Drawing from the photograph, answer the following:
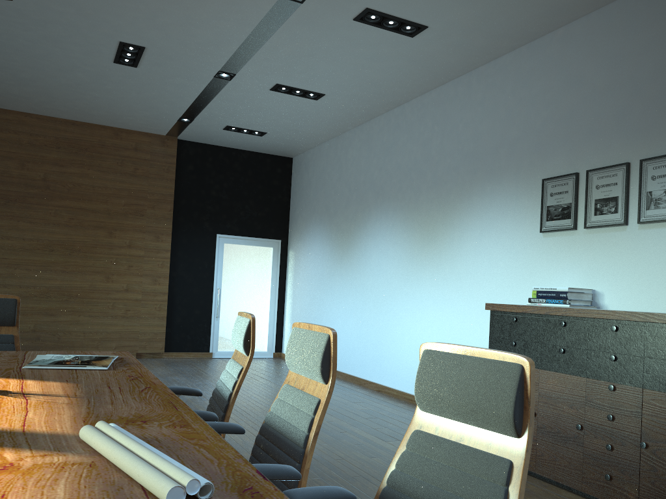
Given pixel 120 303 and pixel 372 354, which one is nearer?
pixel 372 354

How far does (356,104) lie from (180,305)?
4595 mm

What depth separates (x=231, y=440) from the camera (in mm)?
4716

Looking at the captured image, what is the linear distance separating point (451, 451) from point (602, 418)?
256cm

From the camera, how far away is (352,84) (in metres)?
6.78

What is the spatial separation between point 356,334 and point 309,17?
433 centimetres

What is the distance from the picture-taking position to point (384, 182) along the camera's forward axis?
25.2ft

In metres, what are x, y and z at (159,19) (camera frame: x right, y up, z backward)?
(-1.62, 2.40, -5.38)

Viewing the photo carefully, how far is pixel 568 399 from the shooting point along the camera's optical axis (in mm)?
3905

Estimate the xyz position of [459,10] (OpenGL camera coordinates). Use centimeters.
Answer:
(108, 227, -492)

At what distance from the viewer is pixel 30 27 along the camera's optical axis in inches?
225

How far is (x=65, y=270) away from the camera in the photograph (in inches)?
351

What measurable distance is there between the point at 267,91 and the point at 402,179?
2.02m

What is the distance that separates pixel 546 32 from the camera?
206 inches

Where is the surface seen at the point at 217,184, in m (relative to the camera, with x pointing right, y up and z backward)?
(-2.02, 1.60, -10.07)

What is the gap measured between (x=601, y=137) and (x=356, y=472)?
3.27 meters

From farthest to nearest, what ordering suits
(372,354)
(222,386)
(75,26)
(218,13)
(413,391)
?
(372,354), (413,391), (75,26), (218,13), (222,386)

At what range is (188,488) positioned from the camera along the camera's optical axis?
1.19 meters

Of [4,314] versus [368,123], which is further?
[368,123]

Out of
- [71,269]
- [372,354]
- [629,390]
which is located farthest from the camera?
[71,269]

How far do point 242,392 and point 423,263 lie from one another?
264 cm

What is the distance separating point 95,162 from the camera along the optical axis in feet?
29.9

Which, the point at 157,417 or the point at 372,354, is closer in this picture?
the point at 157,417
